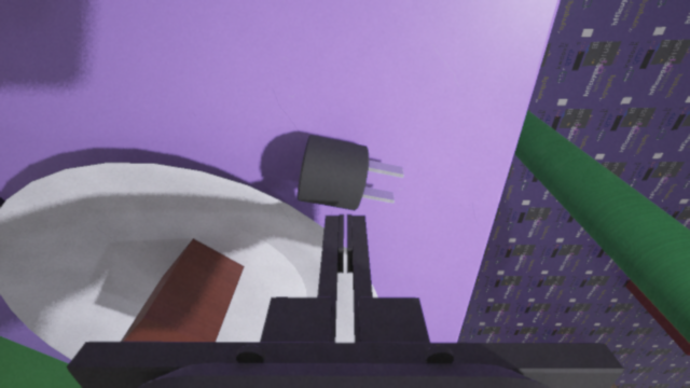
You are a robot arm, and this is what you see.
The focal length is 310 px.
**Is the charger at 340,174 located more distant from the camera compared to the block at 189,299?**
No

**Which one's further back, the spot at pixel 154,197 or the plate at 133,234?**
The plate at 133,234

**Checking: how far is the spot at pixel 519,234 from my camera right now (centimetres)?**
About 129.1 centimetres

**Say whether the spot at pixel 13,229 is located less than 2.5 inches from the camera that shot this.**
No

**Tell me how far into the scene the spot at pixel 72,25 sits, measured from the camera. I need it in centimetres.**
About 11.1 centimetres

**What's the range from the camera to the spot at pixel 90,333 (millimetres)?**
About 192 millimetres

